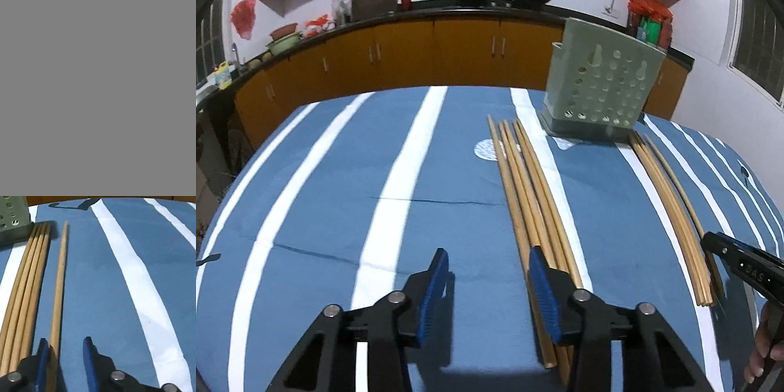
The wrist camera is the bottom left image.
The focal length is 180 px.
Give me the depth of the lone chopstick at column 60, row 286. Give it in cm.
16.7 centimeters
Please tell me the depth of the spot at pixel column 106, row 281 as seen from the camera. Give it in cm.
17.7 centimeters
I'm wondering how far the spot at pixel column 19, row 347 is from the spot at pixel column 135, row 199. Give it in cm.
36.8 centimeters
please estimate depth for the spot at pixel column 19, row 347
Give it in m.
0.122 meters
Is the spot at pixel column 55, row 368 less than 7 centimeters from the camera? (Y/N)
N
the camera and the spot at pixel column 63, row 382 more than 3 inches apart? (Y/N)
Y
